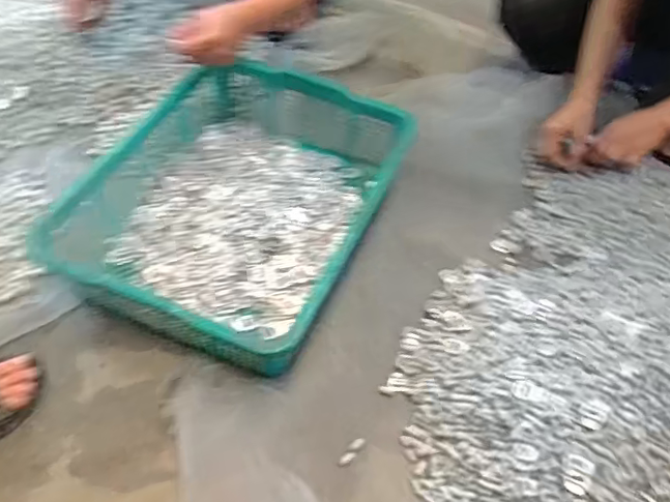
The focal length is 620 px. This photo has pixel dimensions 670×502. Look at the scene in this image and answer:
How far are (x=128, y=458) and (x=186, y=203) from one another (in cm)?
38.5

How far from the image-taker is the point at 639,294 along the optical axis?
85.2cm

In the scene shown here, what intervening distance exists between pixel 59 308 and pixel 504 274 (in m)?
0.633

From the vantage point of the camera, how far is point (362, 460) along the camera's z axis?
734 mm

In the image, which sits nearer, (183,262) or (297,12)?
(183,262)

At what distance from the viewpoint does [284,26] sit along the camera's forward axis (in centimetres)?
121.5

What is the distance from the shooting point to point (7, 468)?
0.711 m

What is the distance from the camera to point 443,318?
0.862 m

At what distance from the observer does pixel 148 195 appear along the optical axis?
37.59 inches

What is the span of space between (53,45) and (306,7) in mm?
463

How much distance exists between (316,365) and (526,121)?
0.600 meters

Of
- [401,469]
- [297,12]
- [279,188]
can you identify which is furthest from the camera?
[297,12]

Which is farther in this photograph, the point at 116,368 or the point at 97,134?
the point at 97,134

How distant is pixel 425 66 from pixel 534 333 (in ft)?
2.688

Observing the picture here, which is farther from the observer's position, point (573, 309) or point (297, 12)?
point (297, 12)

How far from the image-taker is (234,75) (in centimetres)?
105.3

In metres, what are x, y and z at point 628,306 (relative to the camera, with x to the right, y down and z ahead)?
(0.393, 0.075, 0.811)

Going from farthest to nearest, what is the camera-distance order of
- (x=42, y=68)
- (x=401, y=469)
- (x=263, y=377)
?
(x=42, y=68) → (x=263, y=377) → (x=401, y=469)

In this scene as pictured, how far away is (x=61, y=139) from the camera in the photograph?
106.6 cm

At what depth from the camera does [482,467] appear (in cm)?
70.5

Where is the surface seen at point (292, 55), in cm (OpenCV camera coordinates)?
(-8.3, -38.9, 123.8)

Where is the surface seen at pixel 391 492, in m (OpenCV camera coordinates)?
(0.067, 0.280, 0.711)

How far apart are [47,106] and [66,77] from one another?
64 millimetres
